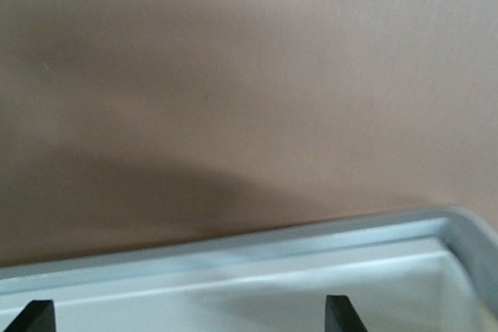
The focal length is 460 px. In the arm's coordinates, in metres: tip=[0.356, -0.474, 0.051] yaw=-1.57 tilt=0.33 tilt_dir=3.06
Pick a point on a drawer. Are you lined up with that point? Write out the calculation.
Drawer: at (196, 259)
Spot straight below the gripper: (203, 216)
Error right in the image ≈ -0.003 m
Error up in the image ≈ -0.012 m
Image right, in the arm's axes = (cos(yaw), sin(yaw)) = (cos(-1.57), sin(-1.57)) = (0.001, -1.000)
Image up, in the arm's axes = (-sin(yaw), cos(yaw)) = (1.000, 0.001)
Move = error right × image right + error up × image up = -0.003 × (0.001, -1.000) + (-0.012) × (1.000, 0.001) = (-0.012, 0.003) m
Goal = tip + move = (0.356, -0.474) + (-0.012, 0.003) = (0.344, -0.471) m
Distance to move = √((-0.012)² + 0.003²) = 0.012 m
Lined up (within 0.02 m)? 0.012 < 0.02, so yes
